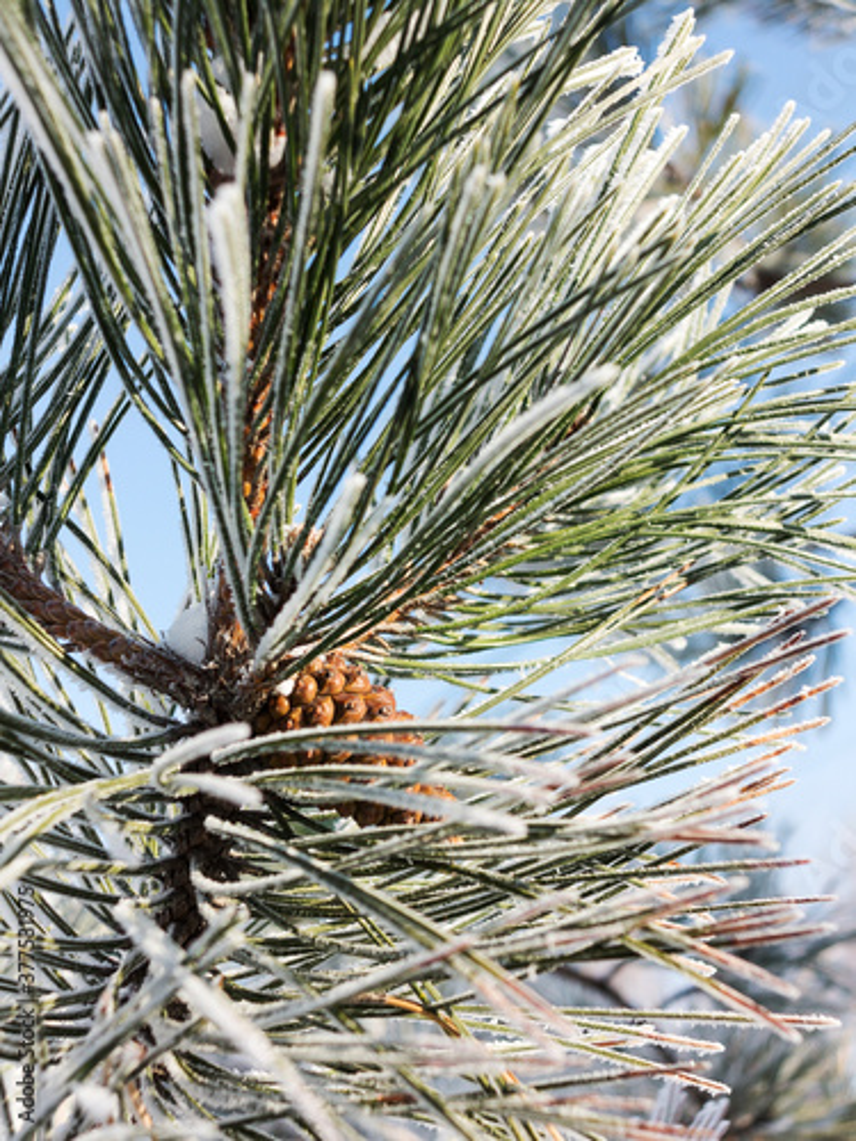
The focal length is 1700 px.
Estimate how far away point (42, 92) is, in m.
0.328
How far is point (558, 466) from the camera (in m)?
0.424
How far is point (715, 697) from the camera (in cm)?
40.5
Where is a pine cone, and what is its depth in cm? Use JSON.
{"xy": [343, 708], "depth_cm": 44.1}
